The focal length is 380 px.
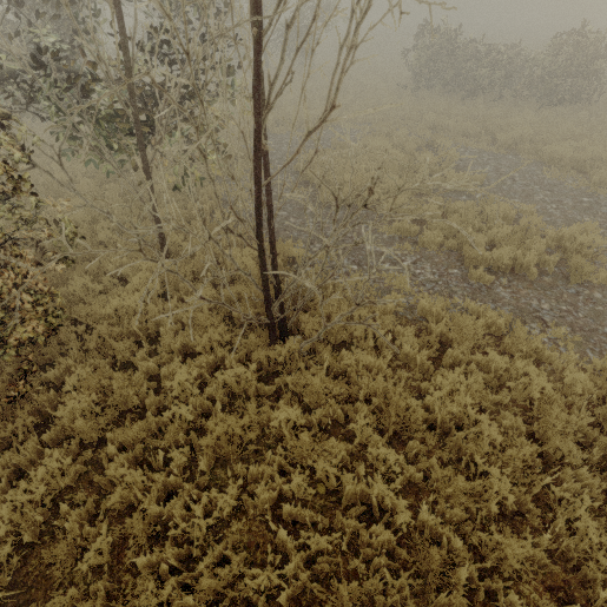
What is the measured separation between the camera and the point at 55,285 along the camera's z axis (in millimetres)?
7723

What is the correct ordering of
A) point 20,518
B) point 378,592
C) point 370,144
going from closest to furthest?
point 378,592, point 20,518, point 370,144

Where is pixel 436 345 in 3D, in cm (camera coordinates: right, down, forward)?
(221, 73, 629)

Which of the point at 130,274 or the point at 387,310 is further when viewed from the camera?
the point at 130,274

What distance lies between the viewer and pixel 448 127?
59.4 feet

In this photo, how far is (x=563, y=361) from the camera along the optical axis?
21.1 ft

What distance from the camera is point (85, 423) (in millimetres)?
4925

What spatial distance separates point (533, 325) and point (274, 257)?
5.05 m

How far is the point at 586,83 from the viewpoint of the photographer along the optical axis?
19.5m

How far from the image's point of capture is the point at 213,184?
453 centimetres

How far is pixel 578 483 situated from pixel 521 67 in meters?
27.3

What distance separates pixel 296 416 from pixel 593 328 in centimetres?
598

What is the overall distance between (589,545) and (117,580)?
16.5ft

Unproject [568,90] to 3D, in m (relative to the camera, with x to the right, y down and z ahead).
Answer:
(13.30, -10.59, 20.12)

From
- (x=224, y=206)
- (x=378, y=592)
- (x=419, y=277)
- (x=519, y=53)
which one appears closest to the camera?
(x=378, y=592)

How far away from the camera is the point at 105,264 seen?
8.30 meters

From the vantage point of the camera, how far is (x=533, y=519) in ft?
14.0

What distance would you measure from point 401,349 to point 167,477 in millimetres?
4107

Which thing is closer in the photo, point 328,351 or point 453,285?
point 328,351

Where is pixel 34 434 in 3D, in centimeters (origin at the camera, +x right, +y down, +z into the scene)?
(-356, 175, 480)

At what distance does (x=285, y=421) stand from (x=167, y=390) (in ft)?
6.79

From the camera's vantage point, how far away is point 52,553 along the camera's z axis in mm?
3923

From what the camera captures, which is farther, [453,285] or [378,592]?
[453,285]
